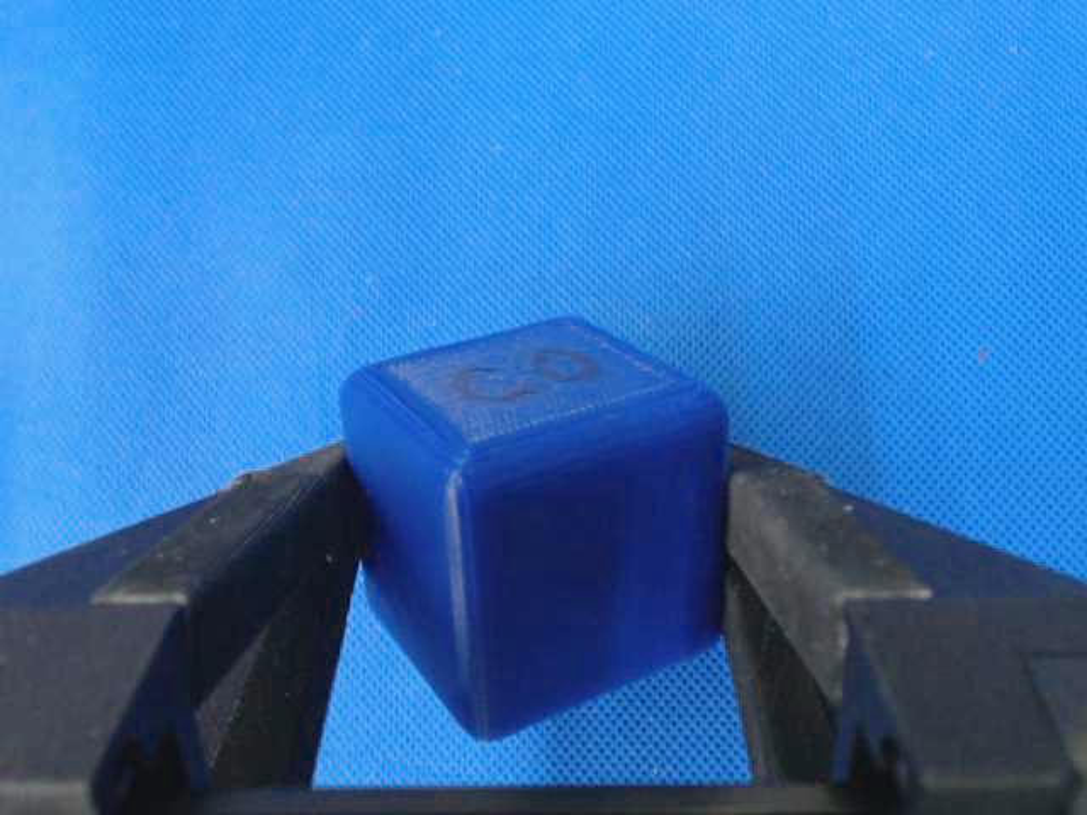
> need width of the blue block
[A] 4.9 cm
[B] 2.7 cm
A
